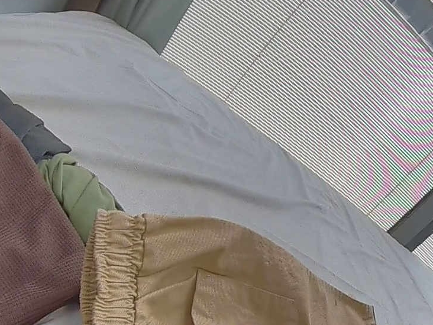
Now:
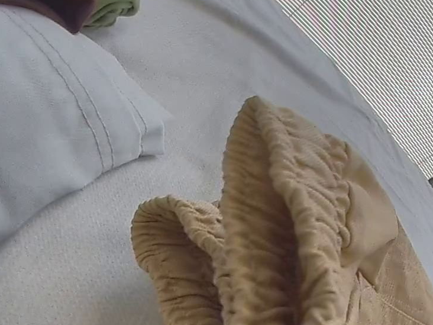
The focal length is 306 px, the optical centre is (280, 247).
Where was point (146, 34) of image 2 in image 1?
hidden
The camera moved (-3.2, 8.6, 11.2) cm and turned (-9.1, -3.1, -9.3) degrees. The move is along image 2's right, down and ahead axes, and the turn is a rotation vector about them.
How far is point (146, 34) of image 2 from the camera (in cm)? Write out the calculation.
Same point in image 1: hidden, so can't triangulate
Depth by eye ≈ 19.1 cm
